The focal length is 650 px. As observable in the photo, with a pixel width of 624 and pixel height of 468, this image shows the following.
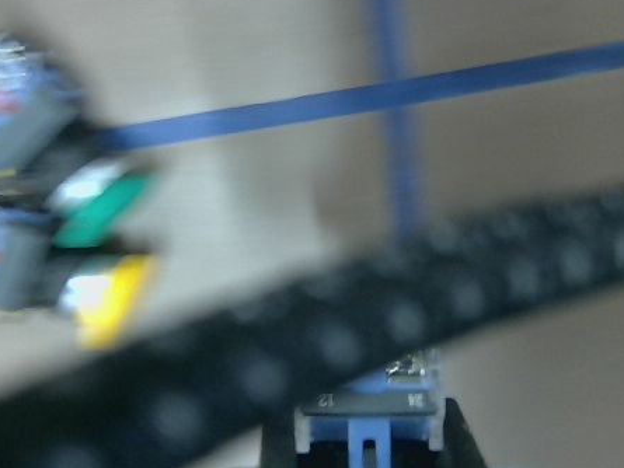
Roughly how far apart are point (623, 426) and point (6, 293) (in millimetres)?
262

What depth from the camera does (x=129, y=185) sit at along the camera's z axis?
0.258 m

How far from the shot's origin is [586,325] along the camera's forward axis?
0.272 meters

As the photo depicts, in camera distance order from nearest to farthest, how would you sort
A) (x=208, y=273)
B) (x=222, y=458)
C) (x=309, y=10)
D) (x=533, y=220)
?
(x=222, y=458) < (x=533, y=220) < (x=309, y=10) < (x=208, y=273)

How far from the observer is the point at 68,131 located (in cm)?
25.3

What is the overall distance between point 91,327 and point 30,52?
0.370 feet

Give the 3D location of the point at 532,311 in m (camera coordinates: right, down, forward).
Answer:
(0.057, 0.020, 0.169)

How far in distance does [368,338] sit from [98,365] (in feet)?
0.191

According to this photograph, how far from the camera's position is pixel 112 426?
12.0 cm

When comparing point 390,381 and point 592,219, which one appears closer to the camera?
point 390,381

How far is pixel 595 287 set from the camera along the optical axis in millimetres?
178

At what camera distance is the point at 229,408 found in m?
0.131

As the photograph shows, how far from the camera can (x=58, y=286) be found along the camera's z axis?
264 mm

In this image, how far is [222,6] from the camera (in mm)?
245

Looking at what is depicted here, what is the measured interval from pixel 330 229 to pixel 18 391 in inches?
6.11

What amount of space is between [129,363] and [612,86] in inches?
8.35

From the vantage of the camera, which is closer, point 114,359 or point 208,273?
point 114,359

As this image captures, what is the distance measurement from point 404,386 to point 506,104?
0.476 ft

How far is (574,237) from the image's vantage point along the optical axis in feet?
0.570

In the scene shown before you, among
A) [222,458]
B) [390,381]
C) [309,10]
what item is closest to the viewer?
[222,458]

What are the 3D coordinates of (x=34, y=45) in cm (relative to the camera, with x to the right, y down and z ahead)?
(-10.7, -7.3, 24.7)

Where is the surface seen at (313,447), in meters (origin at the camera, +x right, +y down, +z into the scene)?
(0.000, 0.047, 0.147)

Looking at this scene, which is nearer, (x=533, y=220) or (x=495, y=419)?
(x=533, y=220)
